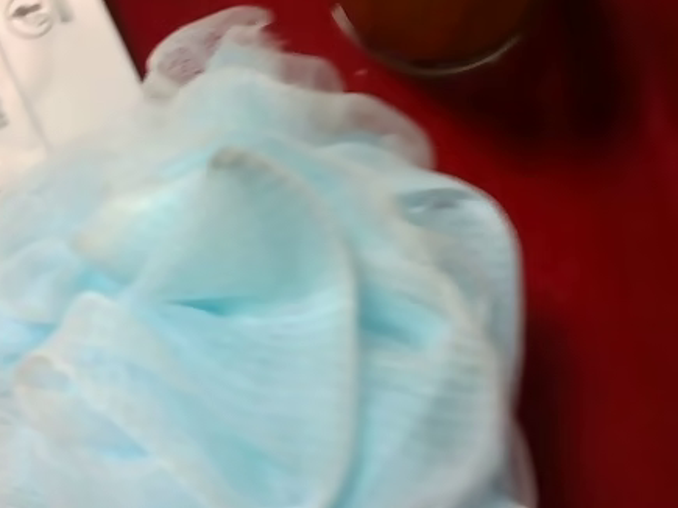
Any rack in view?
no

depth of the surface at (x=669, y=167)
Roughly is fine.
28 centimetres

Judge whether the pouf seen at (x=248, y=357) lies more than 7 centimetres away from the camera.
yes

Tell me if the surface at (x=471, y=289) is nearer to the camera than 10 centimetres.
no

